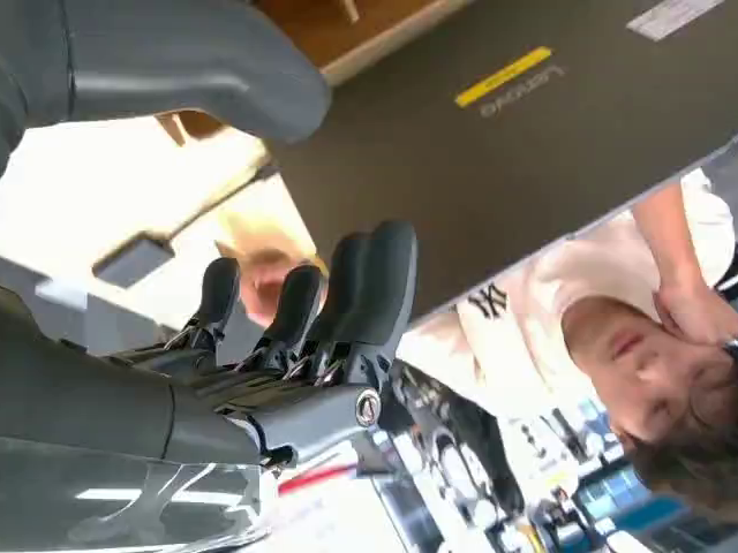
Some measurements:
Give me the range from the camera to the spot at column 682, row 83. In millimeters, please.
Depth: 322 mm.
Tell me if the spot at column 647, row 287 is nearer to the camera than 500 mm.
no
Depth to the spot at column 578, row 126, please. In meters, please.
The spot at column 578, row 126 sits about 0.33 m away.
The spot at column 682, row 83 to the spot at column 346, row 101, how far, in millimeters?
Looks like 242 mm.
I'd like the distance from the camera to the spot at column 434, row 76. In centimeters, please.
It's roughly 41 cm from the lens.
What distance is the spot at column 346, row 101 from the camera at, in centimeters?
The depth is 43 cm.
